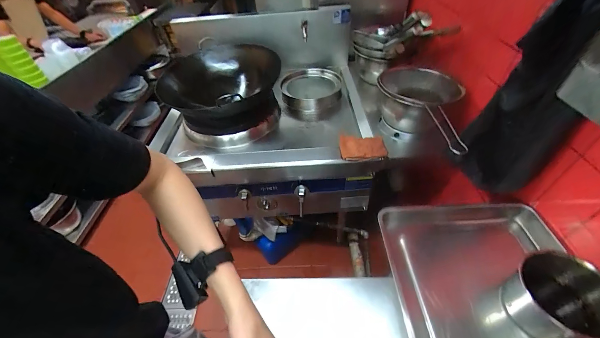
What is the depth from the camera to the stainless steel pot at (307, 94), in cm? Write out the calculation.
Edge pixels: (281, 94), (342, 94)
Physical size across the line of sight ≈ 31.4 cm
Size in the image = 342 - 281 = 61 px
Focal length ≈ 250 px
Distance = focal length × physical size / size in the image = 250 × 31.4 / 61 = 128.7 cm
